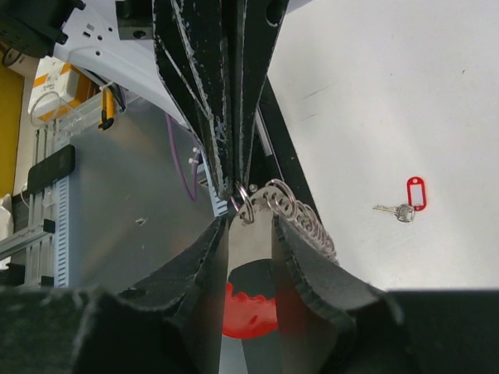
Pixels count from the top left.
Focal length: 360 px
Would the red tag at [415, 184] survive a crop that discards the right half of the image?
no
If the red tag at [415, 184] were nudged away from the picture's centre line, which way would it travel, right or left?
right
